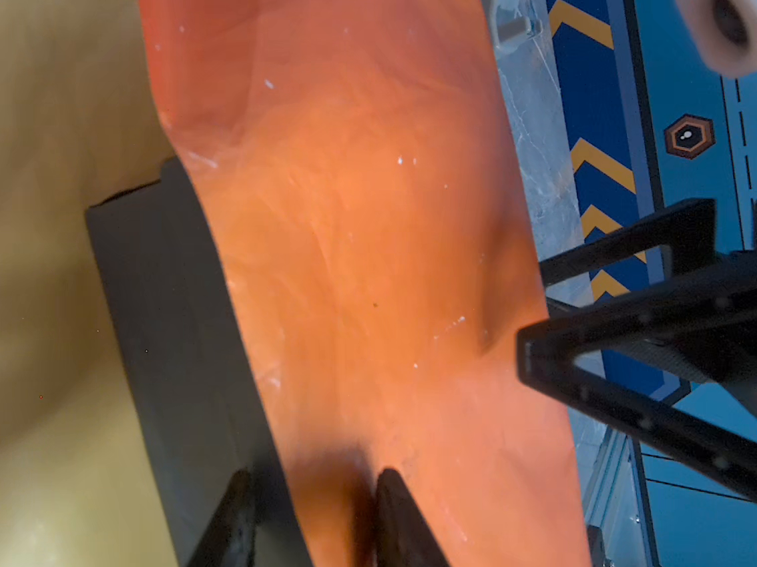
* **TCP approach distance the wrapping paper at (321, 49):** 37 millimetres.
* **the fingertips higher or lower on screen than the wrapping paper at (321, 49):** Lower.
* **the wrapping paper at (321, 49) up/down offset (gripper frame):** Up by 79 millimetres.
